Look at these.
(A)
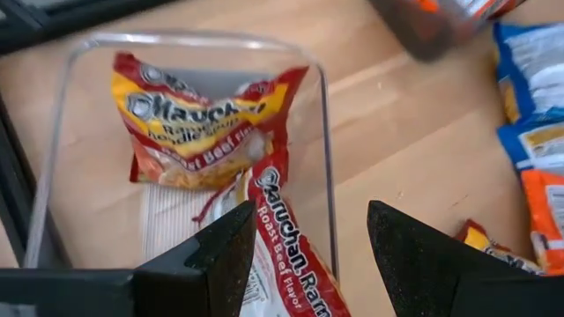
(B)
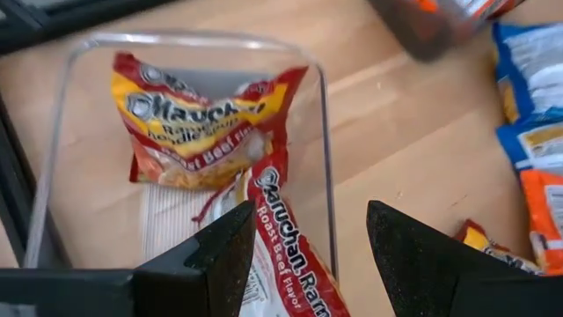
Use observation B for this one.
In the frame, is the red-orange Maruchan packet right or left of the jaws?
right
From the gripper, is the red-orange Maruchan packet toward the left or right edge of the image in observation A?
right
